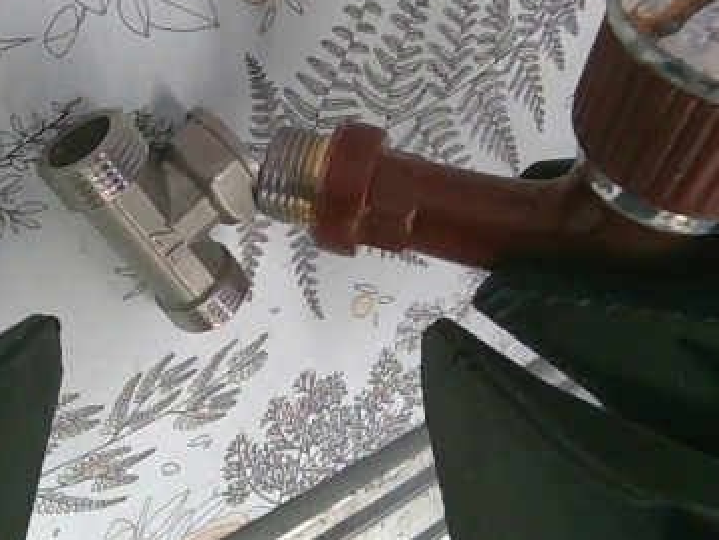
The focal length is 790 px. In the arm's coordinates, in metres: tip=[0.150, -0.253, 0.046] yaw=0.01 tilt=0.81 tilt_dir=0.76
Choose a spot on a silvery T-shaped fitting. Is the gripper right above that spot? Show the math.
Silvery T-shaped fitting: at (156, 204)
Going straight down, the gripper lands at: (185, 301)
Error right in the picture: about -0.004 m
Error up in the picture: about 0.020 m
Picture right, in the arm's axes = (cos(yaw), sin(yaw)) = (cos(0.01), sin(0.01)) = (1.000, 0.010)
Picture up, in the arm's axes = (-sin(yaw), cos(yaw)) = (-0.010, 1.000)
Move = error right * picture right + error up * picture up = -0.004 * (1.000, 0.010) + 0.020 * (-0.010, 1.000) = (-0.004, 0.020) m
Target = tip + move = (0.150, -0.253) + (-0.004, 0.020) = (0.146, -0.233) m
Length of the move = sqrt((-0.004)^2 + 0.020^2) = 0.02040 m
Lined up (within 0.02 m)? 0.02040 >= 0.02, so no
